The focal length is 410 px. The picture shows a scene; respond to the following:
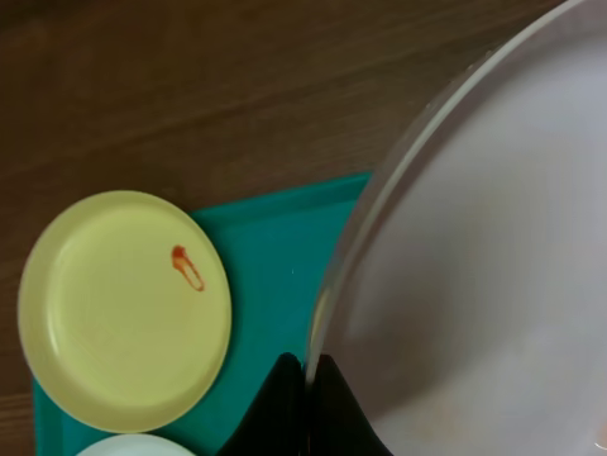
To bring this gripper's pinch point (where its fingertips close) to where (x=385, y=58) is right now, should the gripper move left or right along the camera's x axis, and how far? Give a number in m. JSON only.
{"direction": "right", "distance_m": 0.066}

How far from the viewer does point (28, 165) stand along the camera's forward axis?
0.397 meters

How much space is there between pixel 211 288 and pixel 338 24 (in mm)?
239

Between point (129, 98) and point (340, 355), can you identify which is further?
point (129, 98)

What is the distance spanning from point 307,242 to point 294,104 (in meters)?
0.116

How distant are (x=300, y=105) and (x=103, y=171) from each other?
0.191 metres

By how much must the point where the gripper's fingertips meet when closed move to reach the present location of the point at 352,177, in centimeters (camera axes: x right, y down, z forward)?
(3.7, -7.2, 21.7)

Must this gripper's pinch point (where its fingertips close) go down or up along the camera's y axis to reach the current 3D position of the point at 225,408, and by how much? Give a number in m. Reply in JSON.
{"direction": "down", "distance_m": 0.105}

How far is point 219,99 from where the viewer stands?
1.172 feet

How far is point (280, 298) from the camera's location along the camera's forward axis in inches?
12.50

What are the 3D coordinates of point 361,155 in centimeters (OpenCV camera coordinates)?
(4.5, -5.7, 32.0)

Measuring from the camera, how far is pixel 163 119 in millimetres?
368

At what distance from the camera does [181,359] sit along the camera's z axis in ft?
1.067

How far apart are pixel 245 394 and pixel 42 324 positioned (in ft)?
0.597

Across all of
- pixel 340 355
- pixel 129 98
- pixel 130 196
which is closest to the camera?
pixel 340 355

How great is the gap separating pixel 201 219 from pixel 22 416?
0.786 feet

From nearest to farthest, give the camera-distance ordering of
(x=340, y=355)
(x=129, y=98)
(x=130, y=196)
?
(x=340, y=355)
(x=130, y=196)
(x=129, y=98)

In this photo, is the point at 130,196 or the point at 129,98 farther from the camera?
the point at 129,98

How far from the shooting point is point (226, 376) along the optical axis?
12.53 inches

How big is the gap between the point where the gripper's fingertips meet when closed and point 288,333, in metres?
0.222

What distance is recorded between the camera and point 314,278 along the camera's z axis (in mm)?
314

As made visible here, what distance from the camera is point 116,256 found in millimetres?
342

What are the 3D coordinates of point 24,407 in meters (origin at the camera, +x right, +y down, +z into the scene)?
(-0.246, 0.158, 0.359)

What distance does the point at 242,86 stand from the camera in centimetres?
35.4

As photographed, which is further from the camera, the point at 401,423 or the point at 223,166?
the point at 223,166

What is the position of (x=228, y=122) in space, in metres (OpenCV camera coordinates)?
(-0.064, -0.090, 0.352)

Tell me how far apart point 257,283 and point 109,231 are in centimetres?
13.2
